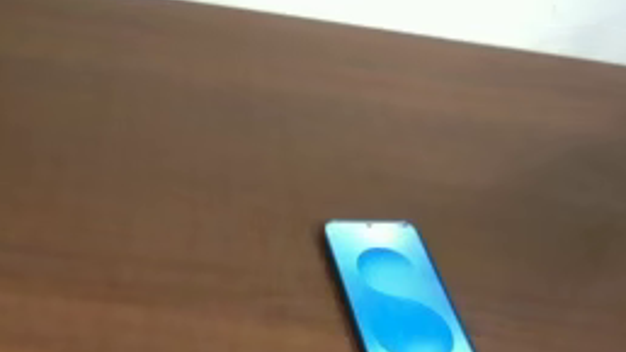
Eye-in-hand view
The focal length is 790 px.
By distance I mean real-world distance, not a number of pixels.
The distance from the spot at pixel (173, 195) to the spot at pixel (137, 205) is 3.2 cm.
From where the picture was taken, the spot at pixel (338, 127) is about 71.3 cm away.
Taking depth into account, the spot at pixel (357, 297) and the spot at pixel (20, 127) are 29.4 cm apart.
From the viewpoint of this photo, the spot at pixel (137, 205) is 57.0 cm away.
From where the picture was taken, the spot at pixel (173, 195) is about 59.0 cm away.
